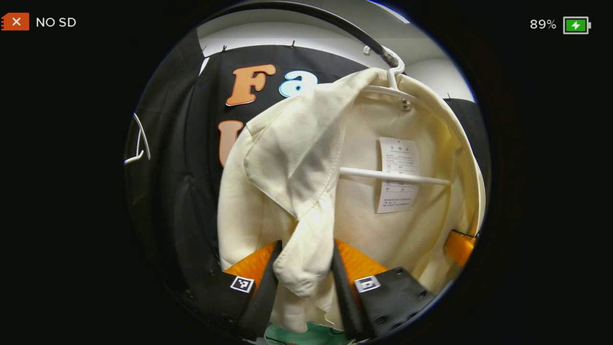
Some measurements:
how far is it the point at x=326, y=62 to the point at x=206, y=235
Options: 1.450 m | 4.680 m | 2.605 m
=> 1.450 m
Is the point at x=411, y=135 in front of the point at x=206, y=235, as seen from the camera?
Options: Yes | No
=> Yes
Distance, the point at x=411, y=135 to the point at x=339, y=101?
Options: 0.259 m | 0.105 m | 0.165 m | 0.406 m
=> 0.105 m
How far is it from the point at x=334, y=167 over to the point at x=253, y=248?
Options: 0.029 m | 0.047 m | 0.076 m | 0.124 m
=> 0.124 m
nearer the camera? the point at x=334, y=167 or the point at x=253, y=248
Options: the point at x=253, y=248 | the point at x=334, y=167
=> the point at x=334, y=167
Please tell me the depth of the point at x=326, y=62 as seen from the camera.
Options: 1.102 m | 0.680 m | 1.788 m
=> 0.680 m
